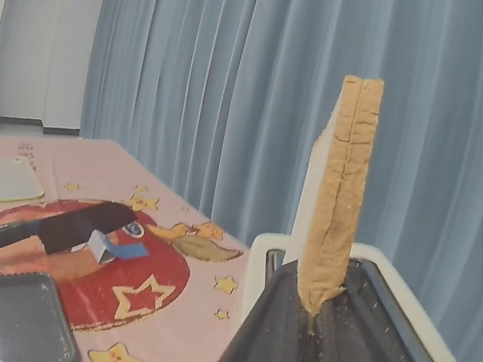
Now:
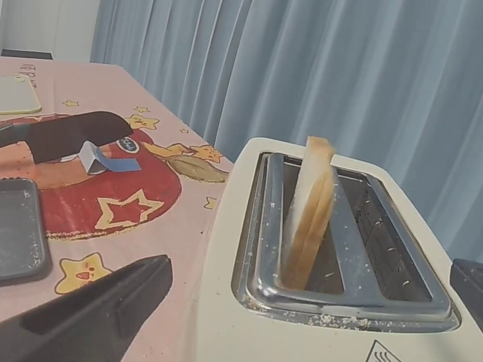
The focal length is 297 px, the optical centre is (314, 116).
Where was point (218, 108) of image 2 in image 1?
[213, 174]
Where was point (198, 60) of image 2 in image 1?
[190, 127]
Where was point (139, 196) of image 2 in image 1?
[151, 282]
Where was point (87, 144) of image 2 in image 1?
[96, 234]
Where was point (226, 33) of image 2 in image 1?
[215, 100]
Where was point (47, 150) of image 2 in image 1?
[58, 241]
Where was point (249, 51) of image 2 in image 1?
[239, 117]
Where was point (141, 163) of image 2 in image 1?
[148, 248]
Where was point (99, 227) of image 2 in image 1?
[119, 316]
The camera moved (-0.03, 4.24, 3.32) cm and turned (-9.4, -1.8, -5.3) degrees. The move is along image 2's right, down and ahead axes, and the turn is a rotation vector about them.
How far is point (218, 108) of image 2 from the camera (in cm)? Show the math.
Same point in image 1: (213, 174)
Lens distortion: small
With the camera's turn undone = (213, 174) rotated by (9.4, 1.8, 5.3) degrees = (222, 115)
Disparity in y = 115 - 108 = 7 px, too small to triangulate
Depth: about 129.5 cm
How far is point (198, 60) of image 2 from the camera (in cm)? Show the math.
Same point in image 1: (190, 127)
Lens distortion: too large to triangulate
Depth: about 142.6 cm
